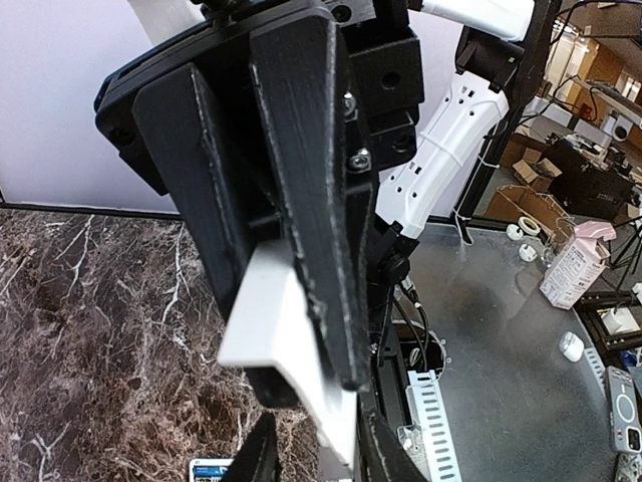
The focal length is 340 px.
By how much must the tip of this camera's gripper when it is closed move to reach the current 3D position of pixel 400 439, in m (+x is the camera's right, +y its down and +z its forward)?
(0.097, 0.167, 0.243)

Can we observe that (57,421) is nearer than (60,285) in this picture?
Yes

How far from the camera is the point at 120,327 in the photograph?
1.249ft

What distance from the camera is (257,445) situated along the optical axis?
72 millimetres

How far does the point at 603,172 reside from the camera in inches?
83.90

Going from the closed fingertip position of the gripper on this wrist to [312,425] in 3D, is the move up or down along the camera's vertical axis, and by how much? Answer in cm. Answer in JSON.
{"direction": "down", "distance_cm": 14.5}

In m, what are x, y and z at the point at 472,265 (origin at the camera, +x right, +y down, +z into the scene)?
(0.292, 0.042, 0.581)

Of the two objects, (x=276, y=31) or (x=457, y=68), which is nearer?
(x=276, y=31)

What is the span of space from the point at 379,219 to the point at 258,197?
0.307m

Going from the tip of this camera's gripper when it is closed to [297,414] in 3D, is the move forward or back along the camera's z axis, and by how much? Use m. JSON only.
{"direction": "forward", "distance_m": 0.255}

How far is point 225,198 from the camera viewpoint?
6.5 centimetres

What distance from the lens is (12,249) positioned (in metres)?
0.422

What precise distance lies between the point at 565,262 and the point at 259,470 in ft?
2.121

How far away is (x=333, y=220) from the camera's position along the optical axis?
0.060m

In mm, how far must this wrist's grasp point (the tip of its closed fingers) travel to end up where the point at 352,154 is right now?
79

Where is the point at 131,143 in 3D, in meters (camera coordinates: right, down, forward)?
(-0.054, -0.030, 0.091)

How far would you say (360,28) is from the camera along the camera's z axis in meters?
0.089

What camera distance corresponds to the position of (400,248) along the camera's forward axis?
1.201 ft

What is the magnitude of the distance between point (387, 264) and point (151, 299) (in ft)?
1.004

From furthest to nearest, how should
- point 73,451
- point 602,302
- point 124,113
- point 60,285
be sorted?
point 602,302 > point 60,285 > point 73,451 > point 124,113

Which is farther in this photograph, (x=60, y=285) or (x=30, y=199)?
(x=30, y=199)

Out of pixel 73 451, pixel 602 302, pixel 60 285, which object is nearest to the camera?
pixel 73 451

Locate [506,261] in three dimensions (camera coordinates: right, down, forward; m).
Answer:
(0.383, 0.038, 0.609)

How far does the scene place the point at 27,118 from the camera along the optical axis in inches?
17.99

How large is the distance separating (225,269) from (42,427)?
15.63 inches

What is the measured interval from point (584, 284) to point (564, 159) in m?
2.769

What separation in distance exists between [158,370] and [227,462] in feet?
0.444
